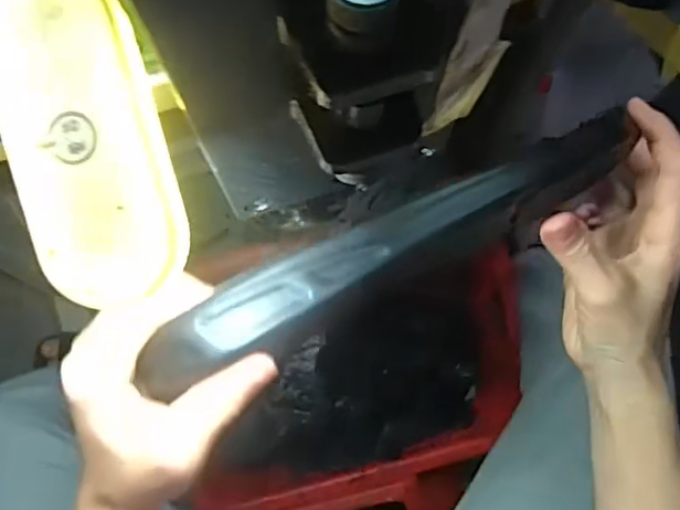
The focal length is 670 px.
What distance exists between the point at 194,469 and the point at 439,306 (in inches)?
30.77

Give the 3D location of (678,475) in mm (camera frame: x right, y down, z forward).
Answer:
(181, 118, 357)

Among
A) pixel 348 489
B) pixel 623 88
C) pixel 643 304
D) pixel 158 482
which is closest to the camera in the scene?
pixel 158 482

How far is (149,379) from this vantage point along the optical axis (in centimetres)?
28.6

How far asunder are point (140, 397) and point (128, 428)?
0.014 meters

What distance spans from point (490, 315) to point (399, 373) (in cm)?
18.0

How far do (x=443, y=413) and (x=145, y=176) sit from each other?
93.7 centimetres

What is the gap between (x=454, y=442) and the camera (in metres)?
0.977

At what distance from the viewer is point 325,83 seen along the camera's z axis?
12.8 centimetres

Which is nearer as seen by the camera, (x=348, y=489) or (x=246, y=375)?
(x=246, y=375)

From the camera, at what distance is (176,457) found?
285mm

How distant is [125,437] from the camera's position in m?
0.285

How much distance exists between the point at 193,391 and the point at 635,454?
0.240 meters

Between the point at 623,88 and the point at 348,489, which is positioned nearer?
the point at 348,489

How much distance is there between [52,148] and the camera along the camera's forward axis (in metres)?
0.155

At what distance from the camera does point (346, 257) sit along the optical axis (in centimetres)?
28.6

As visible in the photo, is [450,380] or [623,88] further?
[623,88]

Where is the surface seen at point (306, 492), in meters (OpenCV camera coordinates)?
(-0.046, 0.328, 0.920)

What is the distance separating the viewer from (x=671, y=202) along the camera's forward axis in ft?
1.139

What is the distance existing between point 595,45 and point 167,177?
1202mm

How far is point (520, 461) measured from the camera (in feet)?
1.839

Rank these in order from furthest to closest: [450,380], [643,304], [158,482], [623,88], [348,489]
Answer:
[623,88] → [450,380] → [348,489] → [643,304] → [158,482]

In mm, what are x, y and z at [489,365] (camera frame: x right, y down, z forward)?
(236, 175, 1052)
